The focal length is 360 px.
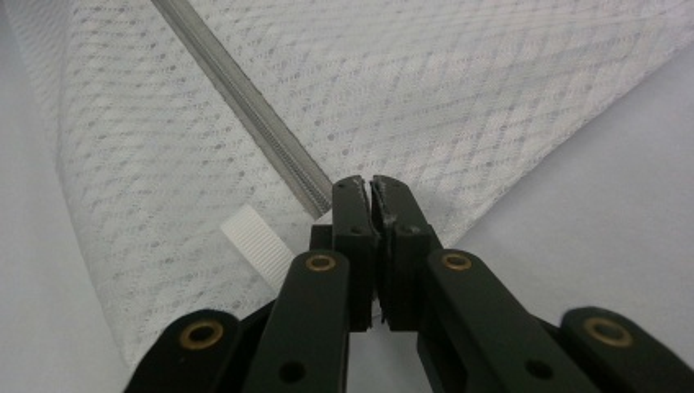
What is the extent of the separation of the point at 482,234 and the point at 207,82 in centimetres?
13.1

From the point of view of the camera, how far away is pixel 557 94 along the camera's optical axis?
123mm

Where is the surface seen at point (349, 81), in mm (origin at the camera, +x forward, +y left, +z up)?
(142, -1, 46)

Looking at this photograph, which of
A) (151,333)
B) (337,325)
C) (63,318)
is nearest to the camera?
(337,325)

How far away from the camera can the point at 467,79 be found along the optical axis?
13.0cm

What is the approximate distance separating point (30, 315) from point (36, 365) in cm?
1.9

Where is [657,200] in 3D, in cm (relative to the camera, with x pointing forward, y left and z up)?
(10.4, -9.2, -0.1)

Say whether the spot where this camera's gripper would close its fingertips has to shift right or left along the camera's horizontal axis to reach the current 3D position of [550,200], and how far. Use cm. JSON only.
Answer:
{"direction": "right", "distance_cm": 5.4}

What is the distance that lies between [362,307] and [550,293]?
5.8cm

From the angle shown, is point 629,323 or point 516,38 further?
point 516,38

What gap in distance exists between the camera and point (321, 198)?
108 mm

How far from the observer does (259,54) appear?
0.522 ft

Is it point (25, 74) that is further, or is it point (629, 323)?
point (25, 74)

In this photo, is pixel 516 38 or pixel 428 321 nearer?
pixel 428 321

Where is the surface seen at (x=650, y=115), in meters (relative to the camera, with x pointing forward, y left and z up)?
(0.116, -0.100, 0.026)

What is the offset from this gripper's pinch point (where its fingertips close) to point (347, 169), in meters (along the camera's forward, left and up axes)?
(0.003, 0.008, 0.015)

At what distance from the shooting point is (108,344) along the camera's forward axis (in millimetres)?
113

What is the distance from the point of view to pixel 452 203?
0.107 metres

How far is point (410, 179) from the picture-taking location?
0.348 feet

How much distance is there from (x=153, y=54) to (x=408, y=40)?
0.123 meters

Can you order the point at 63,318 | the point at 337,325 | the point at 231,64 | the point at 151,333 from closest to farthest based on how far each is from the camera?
the point at 337,325
the point at 151,333
the point at 63,318
the point at 231,64

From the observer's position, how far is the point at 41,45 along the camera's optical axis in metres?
0.189

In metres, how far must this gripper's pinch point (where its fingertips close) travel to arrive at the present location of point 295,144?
0.040

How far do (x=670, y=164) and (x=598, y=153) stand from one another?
1.9 cm

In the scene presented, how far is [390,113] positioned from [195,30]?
0.375 ft

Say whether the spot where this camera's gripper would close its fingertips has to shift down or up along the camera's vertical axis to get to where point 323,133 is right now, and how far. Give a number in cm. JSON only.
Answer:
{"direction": "up", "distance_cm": 3.0}

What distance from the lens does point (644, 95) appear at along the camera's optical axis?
119 millimetres
